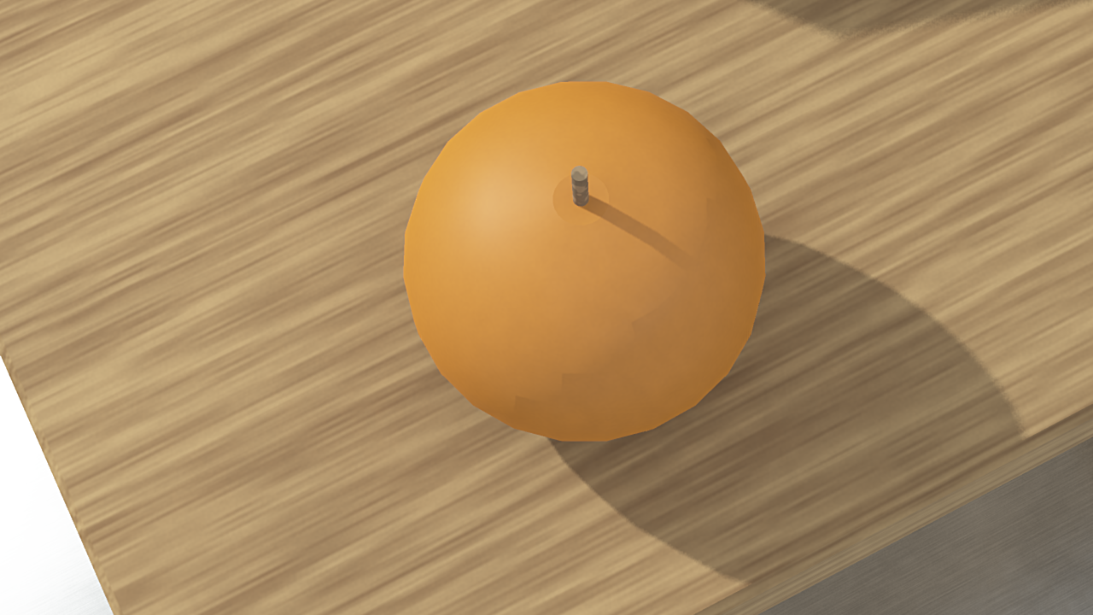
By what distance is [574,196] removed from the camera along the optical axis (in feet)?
0.943

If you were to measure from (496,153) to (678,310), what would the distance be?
39 millimetres

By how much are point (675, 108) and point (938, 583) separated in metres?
0.792

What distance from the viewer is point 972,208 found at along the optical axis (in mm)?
348

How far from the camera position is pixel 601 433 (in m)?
0.306

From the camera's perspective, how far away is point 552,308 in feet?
0.948

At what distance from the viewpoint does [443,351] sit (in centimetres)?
30.4

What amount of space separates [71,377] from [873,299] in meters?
0.149

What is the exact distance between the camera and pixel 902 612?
1.046m

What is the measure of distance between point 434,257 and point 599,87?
40 mm

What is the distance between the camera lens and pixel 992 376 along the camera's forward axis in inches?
13.27

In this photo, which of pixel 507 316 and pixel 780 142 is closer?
pixel 507 316

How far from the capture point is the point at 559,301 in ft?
0.947

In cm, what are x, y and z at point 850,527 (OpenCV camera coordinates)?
(5.4, 3.9, 32.9)

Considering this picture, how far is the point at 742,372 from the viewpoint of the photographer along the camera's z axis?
1.112ft

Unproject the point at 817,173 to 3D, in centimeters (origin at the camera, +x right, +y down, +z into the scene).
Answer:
(5.1, -2.5, 35.1)

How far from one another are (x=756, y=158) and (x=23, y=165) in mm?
141

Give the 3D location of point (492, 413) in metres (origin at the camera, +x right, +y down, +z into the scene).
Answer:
(-0.009, 0.018, 0.311)

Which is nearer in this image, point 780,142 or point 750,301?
point 750,301

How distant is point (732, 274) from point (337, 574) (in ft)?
0.298

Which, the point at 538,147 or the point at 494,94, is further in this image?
the point at 494,94
